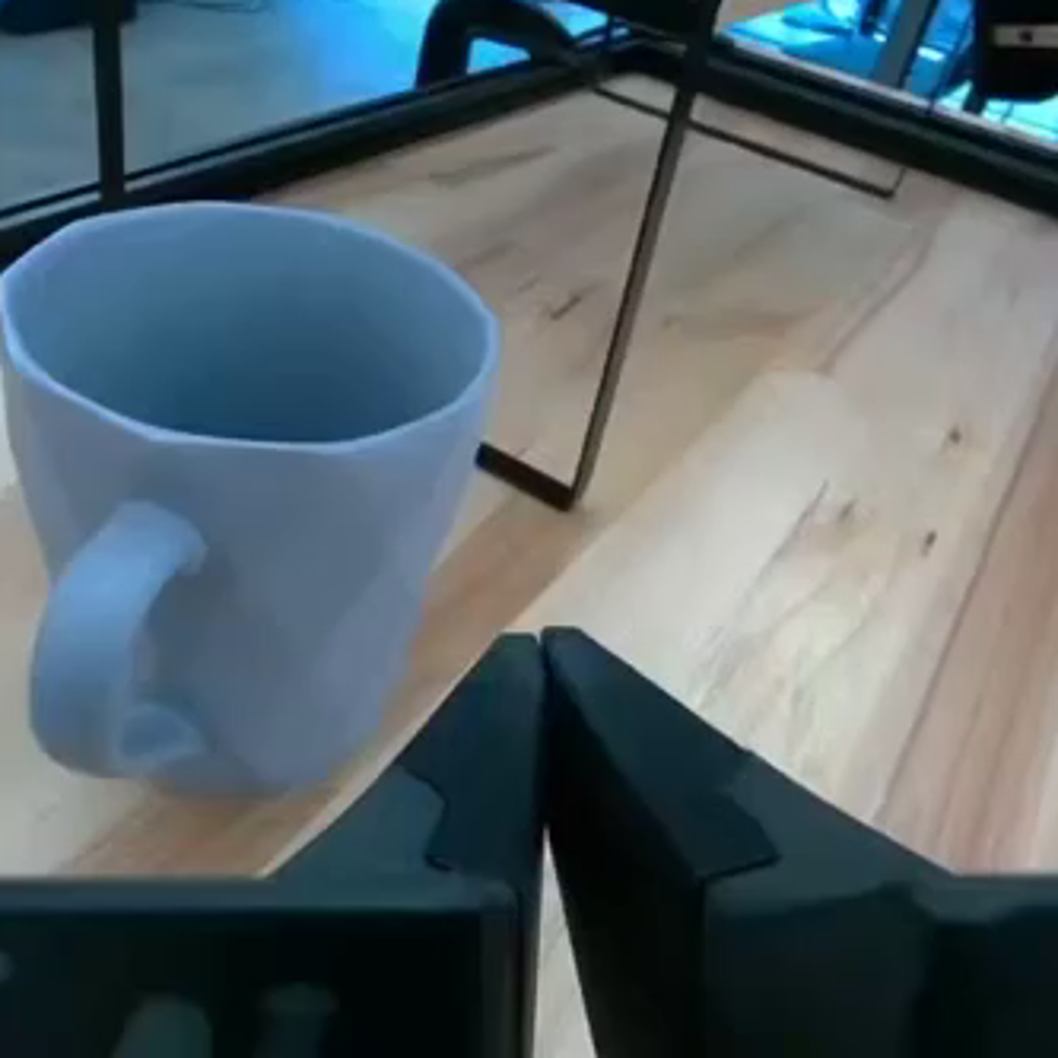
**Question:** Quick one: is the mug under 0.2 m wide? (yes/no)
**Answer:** yes

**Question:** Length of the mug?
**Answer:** roughly 0.119 m

